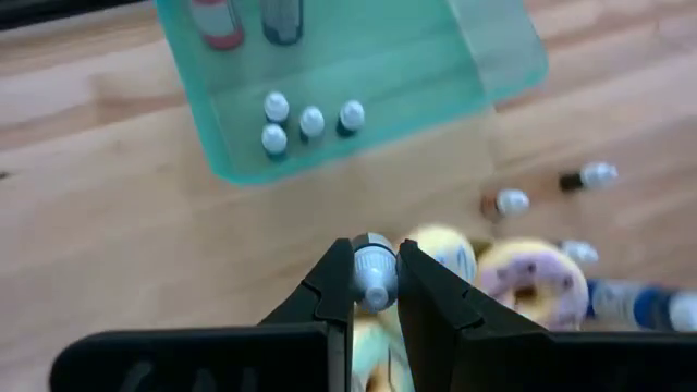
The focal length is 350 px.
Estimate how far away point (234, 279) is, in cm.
27.0
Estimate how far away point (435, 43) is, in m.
0.32
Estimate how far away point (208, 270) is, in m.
0.27
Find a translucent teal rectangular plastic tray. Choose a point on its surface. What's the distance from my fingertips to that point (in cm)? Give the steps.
Where the fingertips would meet: at (384, 260), depth ≈ 11.0 cm
Translucent teal rectangular plastic tray: at (425, 58), depth ≈ 31.9 cm
Forward = object depth − fingertip depth = 31.9 − 11.0 = 20.9 cm
Right of the fingertips ≈ 5.7 cm
Down from the fingertips ≈ -14.6 cm
Distance = √(forward² + right² + down²) = √(20.9² + 5.7² + (-14.6)²) = 26.1 cm
